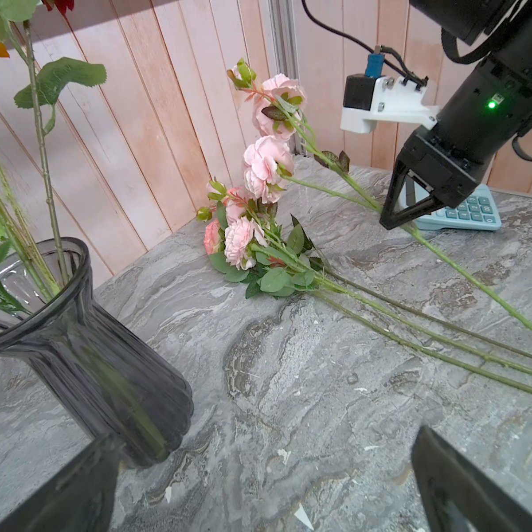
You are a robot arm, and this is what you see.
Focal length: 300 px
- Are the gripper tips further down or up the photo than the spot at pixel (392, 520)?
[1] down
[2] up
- 2
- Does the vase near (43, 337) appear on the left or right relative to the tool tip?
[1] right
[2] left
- 2
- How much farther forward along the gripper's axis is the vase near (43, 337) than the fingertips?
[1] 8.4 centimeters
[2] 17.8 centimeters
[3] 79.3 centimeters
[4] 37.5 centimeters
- 1
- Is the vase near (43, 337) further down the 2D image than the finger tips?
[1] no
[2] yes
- 1
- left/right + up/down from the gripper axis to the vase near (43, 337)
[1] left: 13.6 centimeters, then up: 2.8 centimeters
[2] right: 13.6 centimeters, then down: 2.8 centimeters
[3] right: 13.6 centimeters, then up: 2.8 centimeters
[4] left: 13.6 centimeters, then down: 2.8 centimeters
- 4
